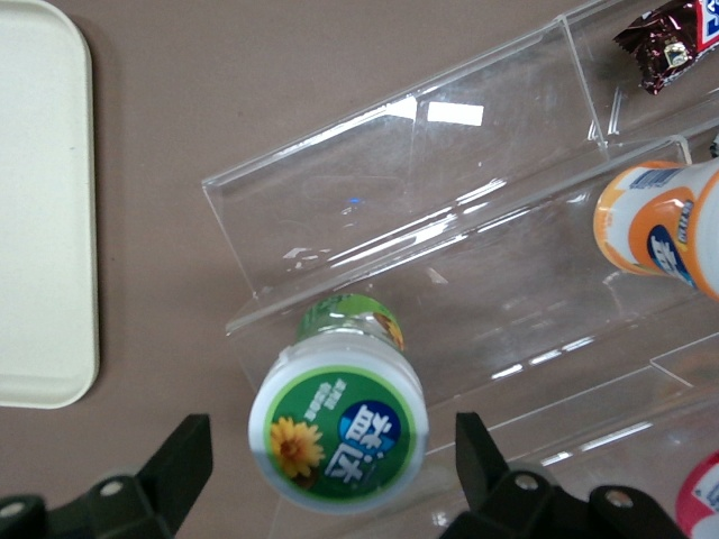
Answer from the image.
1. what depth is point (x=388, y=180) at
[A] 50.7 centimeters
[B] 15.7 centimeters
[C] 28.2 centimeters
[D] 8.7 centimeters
C
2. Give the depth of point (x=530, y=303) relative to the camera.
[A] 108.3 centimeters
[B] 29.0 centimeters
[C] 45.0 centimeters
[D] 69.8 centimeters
B
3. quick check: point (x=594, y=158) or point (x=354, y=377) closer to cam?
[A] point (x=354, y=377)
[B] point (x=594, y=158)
A
